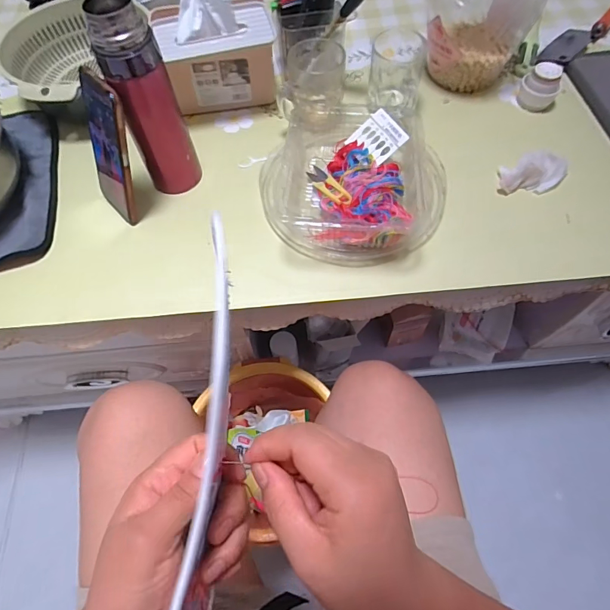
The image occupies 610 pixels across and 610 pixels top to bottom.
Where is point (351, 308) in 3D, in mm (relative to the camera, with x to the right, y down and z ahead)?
(59, 5, 510)

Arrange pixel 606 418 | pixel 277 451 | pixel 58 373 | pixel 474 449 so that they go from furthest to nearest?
1. pixel 474 449
2. pixel 606 418
3. pixel 58 373
4. pixel 277 451

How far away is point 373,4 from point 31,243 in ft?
2.250

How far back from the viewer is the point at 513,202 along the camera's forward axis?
528mm

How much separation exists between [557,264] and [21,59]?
2.710 ft

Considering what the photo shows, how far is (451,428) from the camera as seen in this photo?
1038mm

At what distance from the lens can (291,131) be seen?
0.517 m

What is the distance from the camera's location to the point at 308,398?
2.219ft

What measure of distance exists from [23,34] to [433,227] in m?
0.680

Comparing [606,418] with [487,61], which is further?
[606,418]

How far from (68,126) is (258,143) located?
29.8 centimetres

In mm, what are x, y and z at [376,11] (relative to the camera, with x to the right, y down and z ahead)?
(126, -513, 713)

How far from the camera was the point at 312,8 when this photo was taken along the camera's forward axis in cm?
58.4

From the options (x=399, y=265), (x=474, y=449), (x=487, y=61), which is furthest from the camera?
(x=474, y=449)

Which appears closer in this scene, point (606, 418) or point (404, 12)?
point (404, 12)

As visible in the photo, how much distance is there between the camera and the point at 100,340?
20.03 inches

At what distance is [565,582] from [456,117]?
1022mm

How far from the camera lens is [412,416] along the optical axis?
0.482 m

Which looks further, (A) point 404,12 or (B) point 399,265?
(A) point 404,12

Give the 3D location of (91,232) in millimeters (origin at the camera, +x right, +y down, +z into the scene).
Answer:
(-276, -94, 527)

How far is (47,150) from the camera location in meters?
0.592

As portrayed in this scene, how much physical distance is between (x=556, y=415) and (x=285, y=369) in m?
0.662

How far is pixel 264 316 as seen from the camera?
506mm
